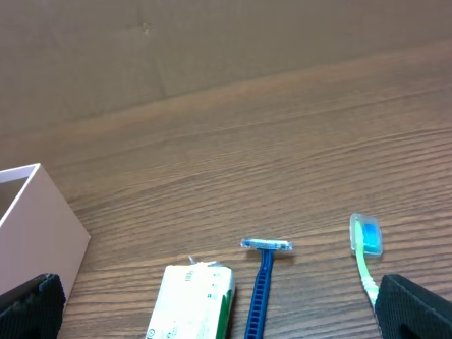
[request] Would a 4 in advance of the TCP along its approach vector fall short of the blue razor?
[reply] yep
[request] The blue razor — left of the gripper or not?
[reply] nope
